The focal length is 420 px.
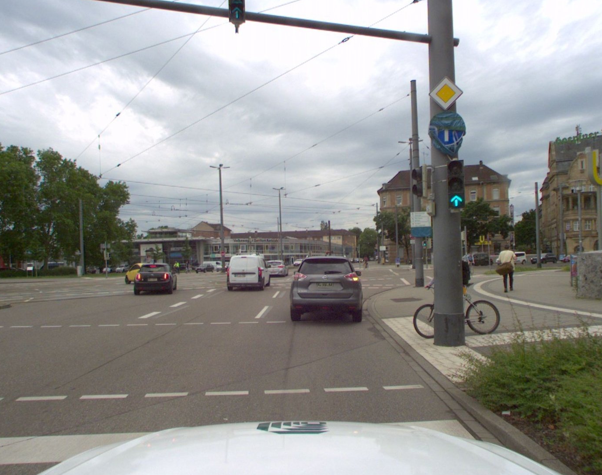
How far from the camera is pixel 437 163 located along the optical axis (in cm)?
760

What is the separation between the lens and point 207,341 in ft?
26.3

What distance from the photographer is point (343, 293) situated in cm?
985

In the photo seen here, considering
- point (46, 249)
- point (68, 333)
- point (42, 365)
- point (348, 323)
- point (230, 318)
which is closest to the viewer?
point (42, 365)

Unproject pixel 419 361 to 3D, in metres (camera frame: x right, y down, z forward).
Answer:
(1.76, 1.85, 6.37)

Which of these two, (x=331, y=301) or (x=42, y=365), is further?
(x=331, y=301)

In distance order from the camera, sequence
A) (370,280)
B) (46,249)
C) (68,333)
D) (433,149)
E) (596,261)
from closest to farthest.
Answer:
(433,149) → (68,333) → (596,261) → (370,280) → (46,249)

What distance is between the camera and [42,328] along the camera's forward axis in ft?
32.5

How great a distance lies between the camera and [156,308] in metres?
14.2

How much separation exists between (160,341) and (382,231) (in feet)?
244

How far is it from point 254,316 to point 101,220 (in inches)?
2695

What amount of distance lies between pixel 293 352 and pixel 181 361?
1862 millimetres

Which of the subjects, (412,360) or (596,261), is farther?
(596,261)

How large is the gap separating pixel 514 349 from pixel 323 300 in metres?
5.58

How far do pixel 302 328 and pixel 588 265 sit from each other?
29.2 feet

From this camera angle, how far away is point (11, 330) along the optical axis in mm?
9627

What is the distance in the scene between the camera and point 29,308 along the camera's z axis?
14128 mm

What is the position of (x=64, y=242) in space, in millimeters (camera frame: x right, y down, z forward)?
(-36667, 848, 64091)

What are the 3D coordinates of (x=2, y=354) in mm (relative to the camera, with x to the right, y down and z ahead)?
(-5164, 1992, 7022)

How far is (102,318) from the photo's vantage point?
11.6 metres

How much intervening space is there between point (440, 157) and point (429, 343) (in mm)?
3243

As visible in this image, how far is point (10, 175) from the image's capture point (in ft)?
177

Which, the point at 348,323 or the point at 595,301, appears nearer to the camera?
the point at 348,323
